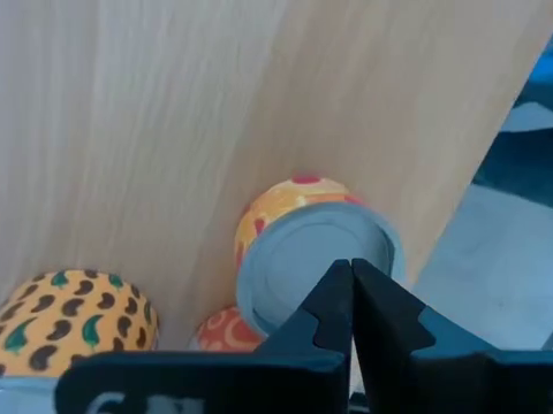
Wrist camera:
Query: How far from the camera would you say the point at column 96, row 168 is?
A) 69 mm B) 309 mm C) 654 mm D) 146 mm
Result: D)
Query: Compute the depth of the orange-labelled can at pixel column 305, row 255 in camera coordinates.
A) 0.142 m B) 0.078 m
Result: A)
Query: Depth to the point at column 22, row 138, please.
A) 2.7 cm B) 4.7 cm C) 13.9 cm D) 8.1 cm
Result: C)
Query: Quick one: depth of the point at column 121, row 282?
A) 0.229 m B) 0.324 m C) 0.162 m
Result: C)
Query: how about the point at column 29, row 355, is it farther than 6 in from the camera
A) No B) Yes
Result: A)
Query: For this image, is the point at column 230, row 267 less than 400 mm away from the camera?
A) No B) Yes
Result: B)
